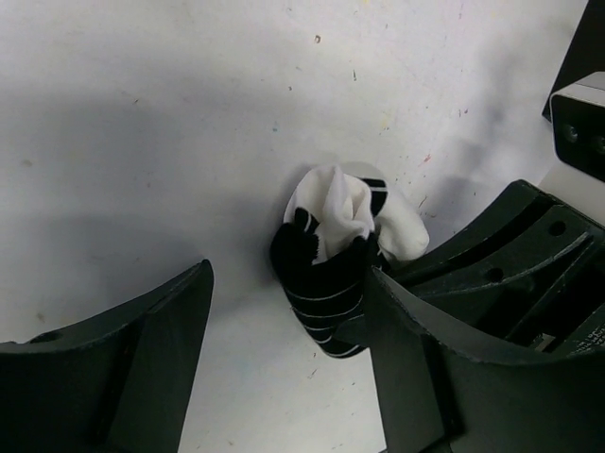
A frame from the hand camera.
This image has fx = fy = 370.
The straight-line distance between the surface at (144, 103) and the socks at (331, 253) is 9.1 cm.
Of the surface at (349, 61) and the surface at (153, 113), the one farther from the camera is the surface at (349, 61).
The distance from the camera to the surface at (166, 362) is 10.1 cm.
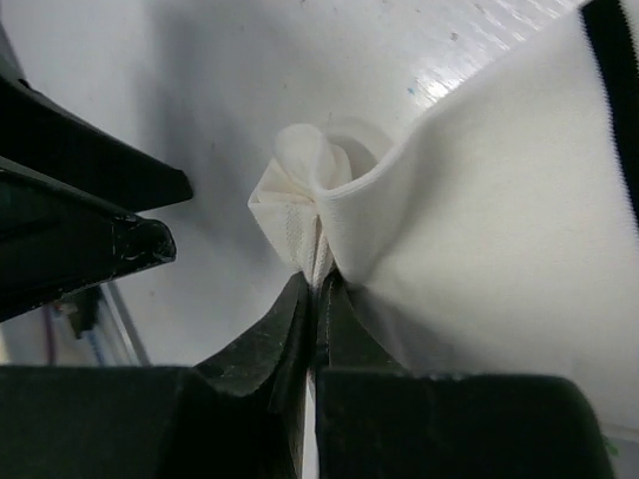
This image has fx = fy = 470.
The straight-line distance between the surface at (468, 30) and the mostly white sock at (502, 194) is 3.7 cm.
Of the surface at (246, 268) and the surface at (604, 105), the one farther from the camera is the surface at (246, 268).
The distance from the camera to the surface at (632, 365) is 8.8 cm.
